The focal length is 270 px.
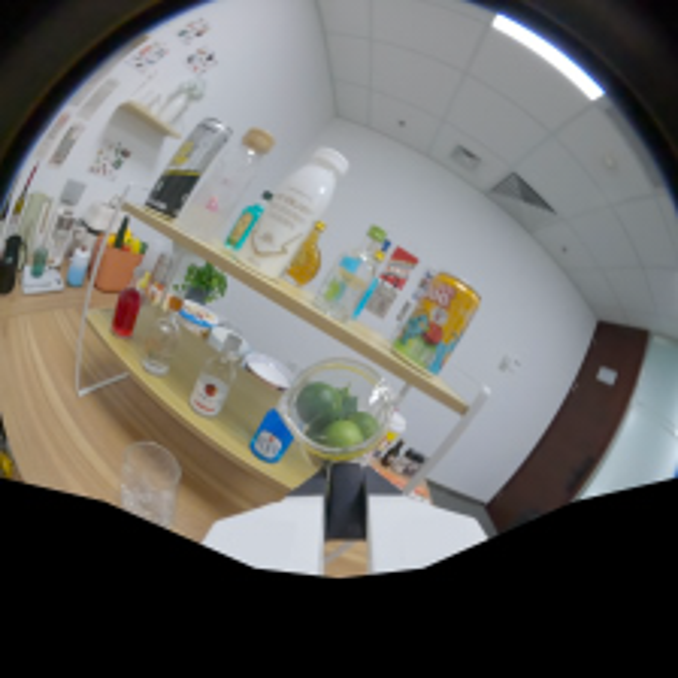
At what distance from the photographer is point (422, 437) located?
2.177 meters

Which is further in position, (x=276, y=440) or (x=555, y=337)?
(x=555, y=337)

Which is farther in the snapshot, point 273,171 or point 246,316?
point 246,316

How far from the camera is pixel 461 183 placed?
1.840 meters

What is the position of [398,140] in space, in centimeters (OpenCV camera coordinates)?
(52.2, -178.0, 179.7)

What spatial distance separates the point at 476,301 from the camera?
0.222 meters

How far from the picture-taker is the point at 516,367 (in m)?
2.040

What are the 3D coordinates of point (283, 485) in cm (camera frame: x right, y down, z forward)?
(-5.9, 15.2, 24.4)

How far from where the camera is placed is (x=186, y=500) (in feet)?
0.915

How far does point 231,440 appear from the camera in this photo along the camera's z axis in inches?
10.17

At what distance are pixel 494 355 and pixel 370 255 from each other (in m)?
2.244

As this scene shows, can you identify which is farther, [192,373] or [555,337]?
[555,337]

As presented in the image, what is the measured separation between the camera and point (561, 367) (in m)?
2.012

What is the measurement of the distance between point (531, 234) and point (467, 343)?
1276 millimetres

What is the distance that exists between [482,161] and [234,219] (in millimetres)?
1958

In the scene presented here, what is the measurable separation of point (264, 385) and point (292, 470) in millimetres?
183

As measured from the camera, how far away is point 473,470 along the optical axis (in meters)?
2.203
